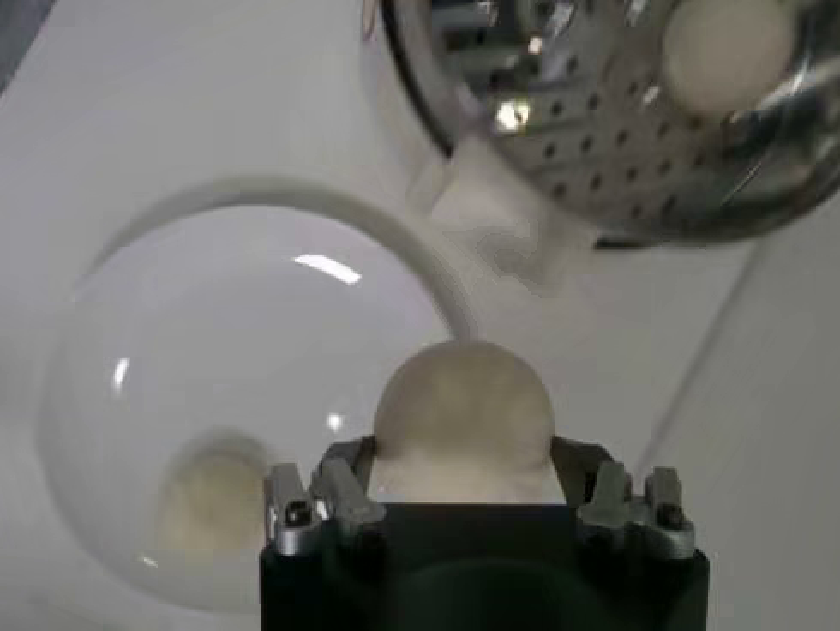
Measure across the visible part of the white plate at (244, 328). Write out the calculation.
True span ≈ 30.5 cm
Edge pixels: (92, 552), (332, 220)
Span in the image = sqrt((332 - 92)^2 + (552 - 220)^2) = 410 px
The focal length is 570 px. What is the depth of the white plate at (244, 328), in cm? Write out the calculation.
Distance = focal length * true span / span in the image = 570 * 30.5 / 410 = 42.4 cm
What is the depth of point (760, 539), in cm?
59.3
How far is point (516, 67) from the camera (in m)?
0.318
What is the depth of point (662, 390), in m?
0.547
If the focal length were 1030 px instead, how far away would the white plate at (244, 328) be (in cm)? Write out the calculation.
Distance = focal length * true span / span in the image = 1030 * 30.5 / 410 = 76.6 cm
